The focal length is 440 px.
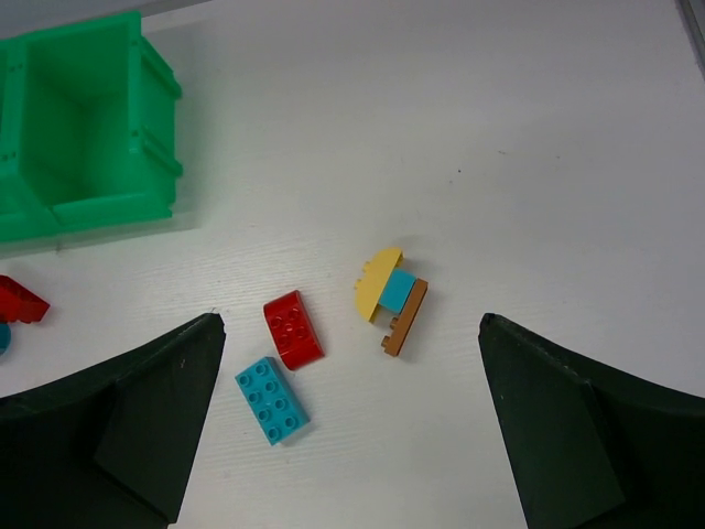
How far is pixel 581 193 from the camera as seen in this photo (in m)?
0.363

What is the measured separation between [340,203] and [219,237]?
0.118m

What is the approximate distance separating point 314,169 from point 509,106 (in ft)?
0.611

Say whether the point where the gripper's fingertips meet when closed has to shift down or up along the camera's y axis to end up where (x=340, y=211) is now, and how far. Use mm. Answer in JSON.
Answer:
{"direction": "up", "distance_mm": 67}

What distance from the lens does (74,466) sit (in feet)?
0.237

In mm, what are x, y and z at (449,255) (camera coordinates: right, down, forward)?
(86, -6, 369)

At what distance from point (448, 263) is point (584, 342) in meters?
0.121

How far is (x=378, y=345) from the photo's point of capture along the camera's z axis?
361 mm

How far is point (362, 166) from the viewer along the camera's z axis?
1.310 ft

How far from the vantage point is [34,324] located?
0.416 m

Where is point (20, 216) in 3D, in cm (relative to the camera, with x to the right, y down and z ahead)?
(-29.7, -4.2, 38.8)

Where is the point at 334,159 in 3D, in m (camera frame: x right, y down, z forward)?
(-0.013, -0.097, 0.406)

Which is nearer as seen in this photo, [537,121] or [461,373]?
[461,373]

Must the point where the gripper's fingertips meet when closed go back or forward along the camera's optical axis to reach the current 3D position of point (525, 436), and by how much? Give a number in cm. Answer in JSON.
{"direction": "back", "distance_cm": 4.1}

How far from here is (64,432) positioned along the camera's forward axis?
0.070m

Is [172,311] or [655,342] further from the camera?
[172,311]

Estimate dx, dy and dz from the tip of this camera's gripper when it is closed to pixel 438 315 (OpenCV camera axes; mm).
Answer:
(74, 23, 210)

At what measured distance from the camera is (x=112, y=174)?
0.435 meters

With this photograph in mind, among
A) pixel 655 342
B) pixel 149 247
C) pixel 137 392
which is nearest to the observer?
pixel 137 392

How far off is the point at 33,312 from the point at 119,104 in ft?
0.744

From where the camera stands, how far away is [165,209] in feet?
1.267

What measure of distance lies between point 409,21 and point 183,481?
0.443m

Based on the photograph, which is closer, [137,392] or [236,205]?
[137,392]

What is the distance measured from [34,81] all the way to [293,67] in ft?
0.781

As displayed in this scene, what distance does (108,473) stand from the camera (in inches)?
3.23

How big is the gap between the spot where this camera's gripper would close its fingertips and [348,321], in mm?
223

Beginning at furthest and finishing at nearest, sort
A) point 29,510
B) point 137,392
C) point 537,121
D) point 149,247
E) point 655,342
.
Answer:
point 149,247, point 537,121, point 655,342, point 137,392, point 29,510
